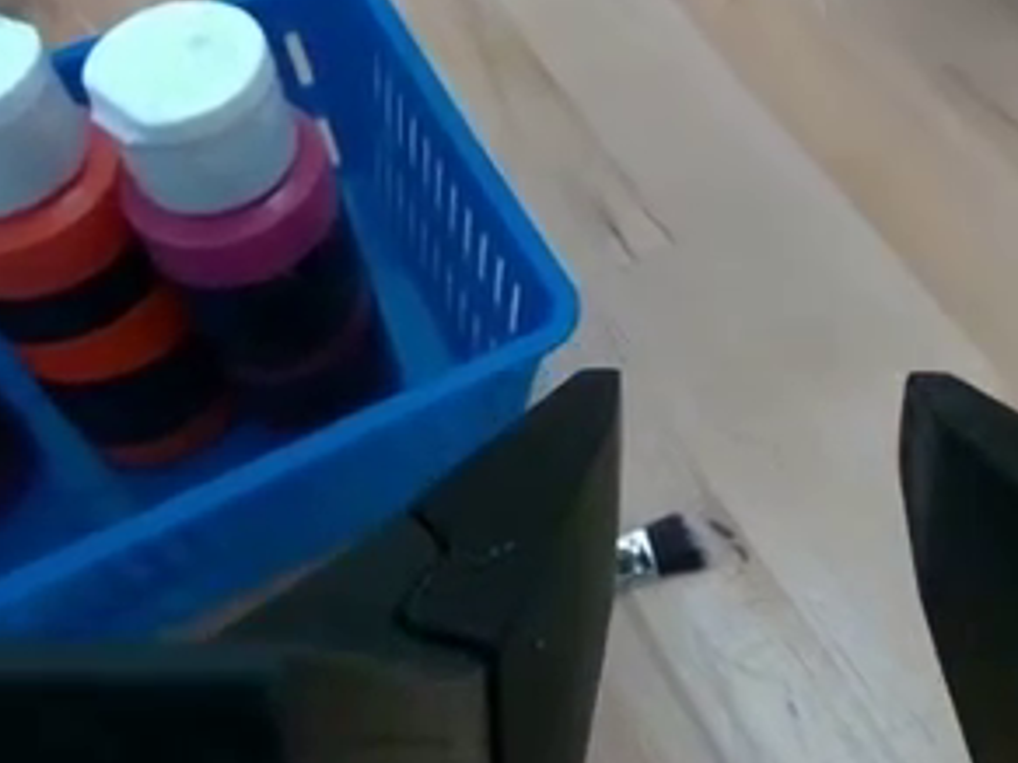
**Am I right that the white cap at 180,75 is wider than 2 inches? (yes/no)**
no

**Need depth of the white cap at 180,75 from the camera. Reply in plain English.**
The white cap at 180,75 sits about 6.6 inches away.

